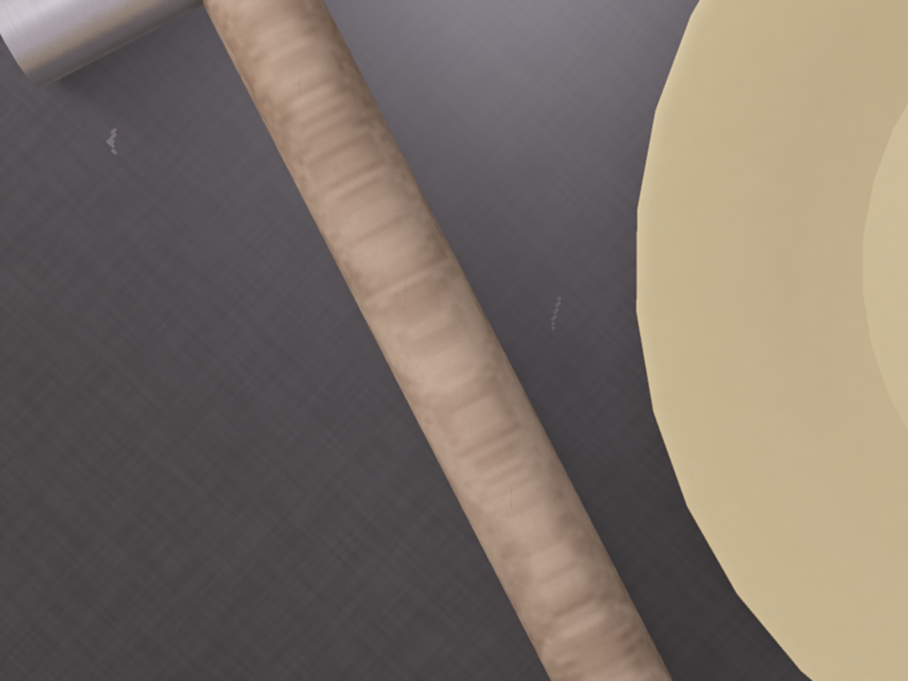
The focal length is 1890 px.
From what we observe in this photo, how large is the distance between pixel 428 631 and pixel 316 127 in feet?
0.40

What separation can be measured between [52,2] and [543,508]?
0.16 metres

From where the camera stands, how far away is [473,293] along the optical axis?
0.43m

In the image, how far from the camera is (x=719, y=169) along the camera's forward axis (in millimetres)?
430

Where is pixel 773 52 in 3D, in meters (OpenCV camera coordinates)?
(0.073, -0.066, 0.431)

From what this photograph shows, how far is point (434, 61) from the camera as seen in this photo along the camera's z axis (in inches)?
17.59

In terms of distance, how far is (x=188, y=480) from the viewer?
0.45 m

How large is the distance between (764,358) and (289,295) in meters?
0.11

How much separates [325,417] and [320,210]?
52 mm

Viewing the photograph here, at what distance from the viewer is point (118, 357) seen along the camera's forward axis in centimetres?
44.8

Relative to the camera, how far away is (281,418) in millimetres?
448

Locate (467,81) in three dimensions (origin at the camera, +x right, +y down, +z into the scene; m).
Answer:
(0.003, -0.061, 0.447)

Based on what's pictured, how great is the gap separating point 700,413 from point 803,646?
5.7 cm

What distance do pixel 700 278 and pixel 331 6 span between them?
0.11m

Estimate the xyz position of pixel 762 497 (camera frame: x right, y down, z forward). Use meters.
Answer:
(0.070, 0.036, 0.431)

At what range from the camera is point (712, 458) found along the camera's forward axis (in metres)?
0.43

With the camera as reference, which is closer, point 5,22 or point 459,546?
point 5,22

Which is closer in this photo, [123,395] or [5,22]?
[5,22]

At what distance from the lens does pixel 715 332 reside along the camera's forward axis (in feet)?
1.41

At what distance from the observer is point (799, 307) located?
1.440 feet
